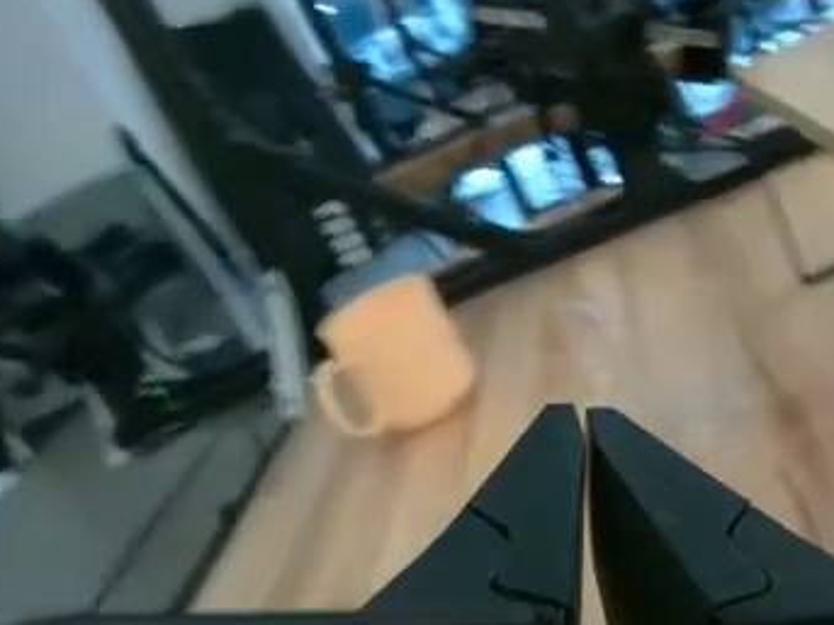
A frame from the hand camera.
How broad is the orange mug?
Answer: 110 millimetres.
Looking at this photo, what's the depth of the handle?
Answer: 529 millimetres.
